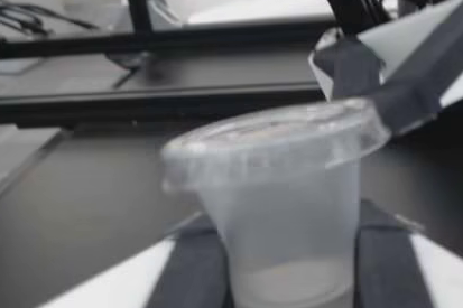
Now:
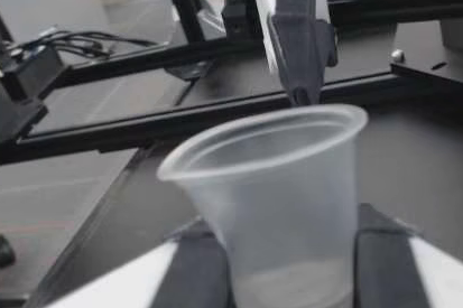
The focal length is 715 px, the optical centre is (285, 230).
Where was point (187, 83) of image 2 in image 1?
[127, 71]
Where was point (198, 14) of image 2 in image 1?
[149, 1]
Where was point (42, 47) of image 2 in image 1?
out of view
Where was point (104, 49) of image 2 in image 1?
[44, 26]
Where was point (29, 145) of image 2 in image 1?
out of view
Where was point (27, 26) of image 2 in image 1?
out of view
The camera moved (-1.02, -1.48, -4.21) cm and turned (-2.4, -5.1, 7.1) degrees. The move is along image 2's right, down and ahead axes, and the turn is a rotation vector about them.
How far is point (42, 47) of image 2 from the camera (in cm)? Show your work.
In image 1: out of view, so can't triangulate
Depth by eye ≈ 81.2 cm
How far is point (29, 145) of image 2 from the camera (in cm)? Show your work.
In image 1: out of view, so can't triangulate
Depth by eye ≈ 69.4 cm
